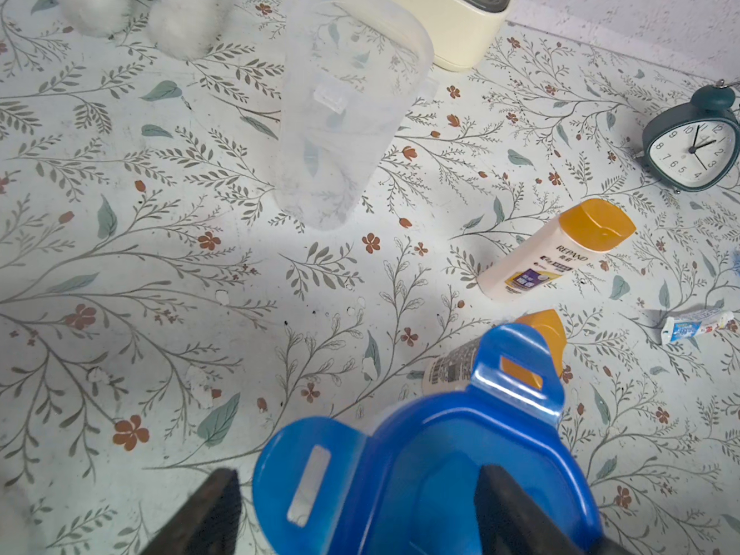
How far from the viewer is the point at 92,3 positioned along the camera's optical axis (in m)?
0.280

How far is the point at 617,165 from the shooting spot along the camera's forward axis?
443 mm

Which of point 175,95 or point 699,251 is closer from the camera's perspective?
point 175,95

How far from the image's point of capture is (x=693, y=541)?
0.979ft

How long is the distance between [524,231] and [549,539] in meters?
0.328

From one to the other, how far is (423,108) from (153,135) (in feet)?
0.814

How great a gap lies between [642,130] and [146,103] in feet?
1.759

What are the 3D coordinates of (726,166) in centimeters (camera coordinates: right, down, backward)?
(39.0, -11.3, -41.0)

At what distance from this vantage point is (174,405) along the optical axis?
230 mm

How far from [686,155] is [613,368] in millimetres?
270

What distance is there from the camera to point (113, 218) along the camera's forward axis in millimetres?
258

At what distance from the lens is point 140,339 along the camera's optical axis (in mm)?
237

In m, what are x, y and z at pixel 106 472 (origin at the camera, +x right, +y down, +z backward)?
(-0.148, 0.103, -0.209)

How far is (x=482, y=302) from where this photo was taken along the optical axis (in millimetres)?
321

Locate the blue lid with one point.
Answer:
(436, 500)

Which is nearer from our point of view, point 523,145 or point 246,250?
point 246,250

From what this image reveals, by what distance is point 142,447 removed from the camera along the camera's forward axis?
0.715 ft

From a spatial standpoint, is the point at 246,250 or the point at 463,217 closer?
the point at 246,250
